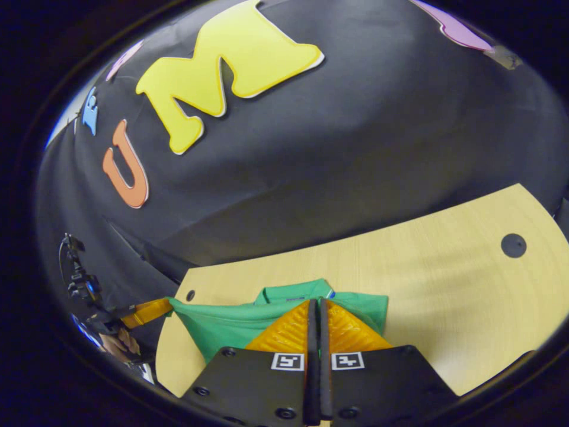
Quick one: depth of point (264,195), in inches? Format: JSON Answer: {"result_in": 14.2}
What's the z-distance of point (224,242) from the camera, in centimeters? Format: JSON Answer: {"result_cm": 51.6}
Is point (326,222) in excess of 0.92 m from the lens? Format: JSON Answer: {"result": false}
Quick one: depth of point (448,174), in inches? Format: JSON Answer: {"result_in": 9.3}
